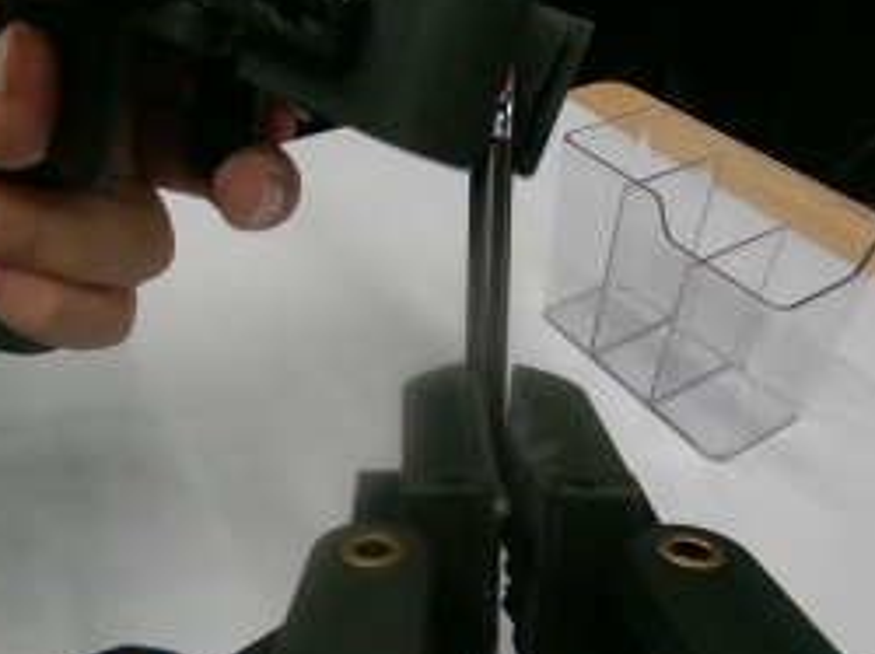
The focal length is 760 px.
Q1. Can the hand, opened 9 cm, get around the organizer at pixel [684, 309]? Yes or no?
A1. no

